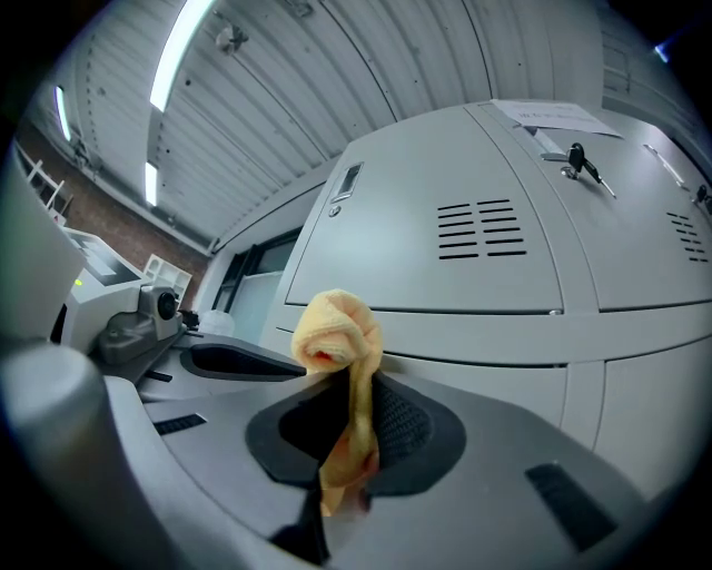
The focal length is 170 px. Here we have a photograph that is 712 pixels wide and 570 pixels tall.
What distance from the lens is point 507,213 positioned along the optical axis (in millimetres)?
106

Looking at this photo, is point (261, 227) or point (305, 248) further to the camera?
point (261, 227)

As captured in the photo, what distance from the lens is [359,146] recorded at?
328mm

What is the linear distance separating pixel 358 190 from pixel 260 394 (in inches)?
10.19

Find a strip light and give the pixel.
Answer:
(181, 47)

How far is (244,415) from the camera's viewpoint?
0.042 meters

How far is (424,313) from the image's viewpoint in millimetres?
114

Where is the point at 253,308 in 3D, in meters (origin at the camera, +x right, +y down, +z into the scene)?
(-1.319, 0.281, 1.923)

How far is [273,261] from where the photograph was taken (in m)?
2.296

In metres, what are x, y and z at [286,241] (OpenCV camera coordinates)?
(-1.022, -0.658, 2.275)

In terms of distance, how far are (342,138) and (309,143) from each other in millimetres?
322

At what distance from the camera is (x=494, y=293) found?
0.093m

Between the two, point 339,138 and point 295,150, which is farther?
point 295,150

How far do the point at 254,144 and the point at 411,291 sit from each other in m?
2.211

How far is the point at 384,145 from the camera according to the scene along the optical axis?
269 mm

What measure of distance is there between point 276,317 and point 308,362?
132 mm

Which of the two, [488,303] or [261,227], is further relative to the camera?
[261,227]

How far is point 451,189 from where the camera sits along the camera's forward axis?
146 millimetres
